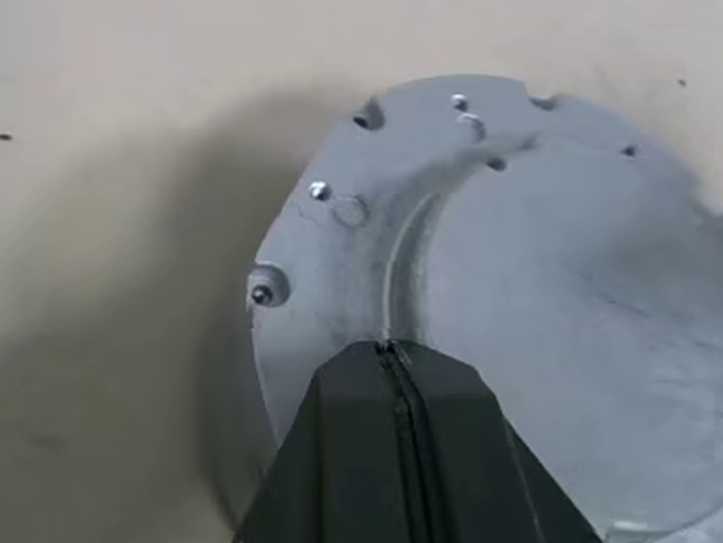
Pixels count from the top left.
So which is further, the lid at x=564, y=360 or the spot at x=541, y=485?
Farther: the lid at x=564, y=360
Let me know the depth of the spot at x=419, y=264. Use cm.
11.2 centimeters, roughly.
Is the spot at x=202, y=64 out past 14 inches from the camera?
no
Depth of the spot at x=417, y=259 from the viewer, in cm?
About 11.3 centimeters.
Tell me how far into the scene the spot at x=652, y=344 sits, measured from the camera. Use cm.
Its depth is about 12.3 centimeters.
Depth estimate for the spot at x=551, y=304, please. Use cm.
I'd estimate 11.8 centimeters.
